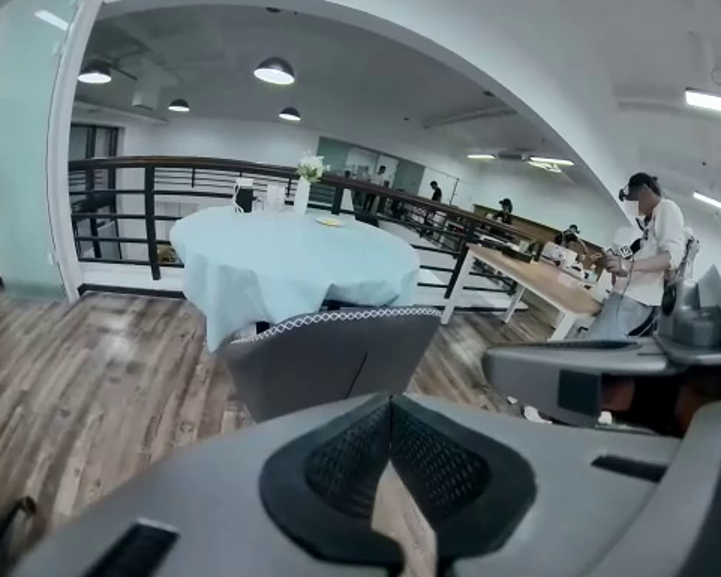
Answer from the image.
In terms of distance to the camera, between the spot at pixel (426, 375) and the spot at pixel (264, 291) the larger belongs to the spot at pixel (426, 375).
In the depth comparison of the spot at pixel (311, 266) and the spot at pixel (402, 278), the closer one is the spot at pixel (311, 266).
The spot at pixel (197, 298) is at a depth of 58.1 centimetres.
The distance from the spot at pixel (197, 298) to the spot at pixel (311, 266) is 34.4 centimetres.
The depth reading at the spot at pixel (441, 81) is 334.2 centimetres.
